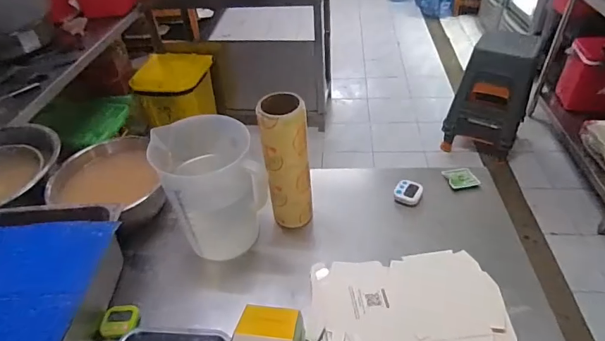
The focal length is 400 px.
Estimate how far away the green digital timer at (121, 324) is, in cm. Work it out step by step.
Edge pixels: (100, 323), (139, 322)
Real span ≈ 7.3 cm
Apparent span = sqrt((139 - 100)^2 + (323 - 322)^2) = 39 px
Depth = focal length * real span / apparent span = 400 * 7.3 / 39 = 74.9 cm
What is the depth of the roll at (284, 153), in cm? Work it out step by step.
Edge pixels: (279, 92), (289, 229)
Real span ≈ 28.7 cm
Apparent span = sqrt((289 - 279)^2 + (229 - 92)^2) = 137 px
Depth = focal length * real span / apparent span = 400 * 28.7 / 137 = 83.8 cm
